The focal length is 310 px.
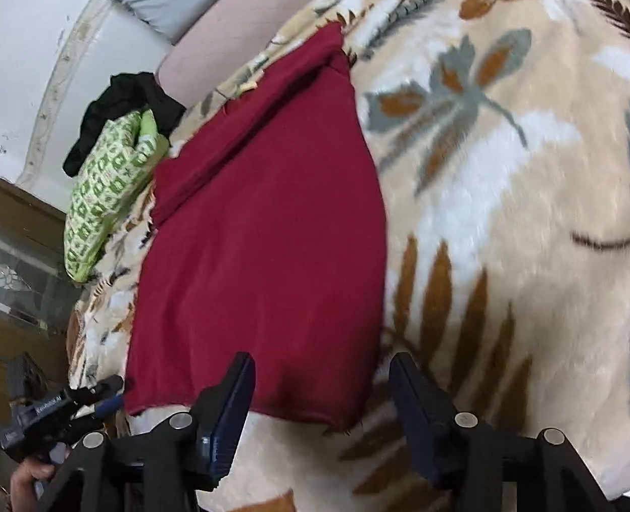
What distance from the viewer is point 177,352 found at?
24.6cm

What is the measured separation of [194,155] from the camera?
1.554 ft

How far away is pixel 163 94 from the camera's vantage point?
0.627m

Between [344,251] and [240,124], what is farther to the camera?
[240,124]

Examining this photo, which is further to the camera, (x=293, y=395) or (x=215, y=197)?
(x=215, y=197)

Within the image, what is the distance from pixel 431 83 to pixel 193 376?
28.1 cm

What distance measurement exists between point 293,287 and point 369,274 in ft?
0.164

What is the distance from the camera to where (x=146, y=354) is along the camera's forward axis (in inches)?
11.10

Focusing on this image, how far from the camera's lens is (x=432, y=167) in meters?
0.164

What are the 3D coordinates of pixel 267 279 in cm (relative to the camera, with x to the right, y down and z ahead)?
(-3.1, 1.5, 20.0)

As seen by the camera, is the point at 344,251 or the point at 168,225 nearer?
the point at 344,251

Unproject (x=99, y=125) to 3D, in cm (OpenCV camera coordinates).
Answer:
(-60.3, -38.3, 67.2)

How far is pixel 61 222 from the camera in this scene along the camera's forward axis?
1.110 meters

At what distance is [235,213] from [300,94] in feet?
0.505

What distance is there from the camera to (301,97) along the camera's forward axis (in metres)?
0.306

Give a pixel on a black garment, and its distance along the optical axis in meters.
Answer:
[128, 99], 0.647 meters

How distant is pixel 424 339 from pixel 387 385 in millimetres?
26

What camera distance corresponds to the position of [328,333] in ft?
0.478

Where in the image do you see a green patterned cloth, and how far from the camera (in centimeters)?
[108, 190], 62.3 centimeters
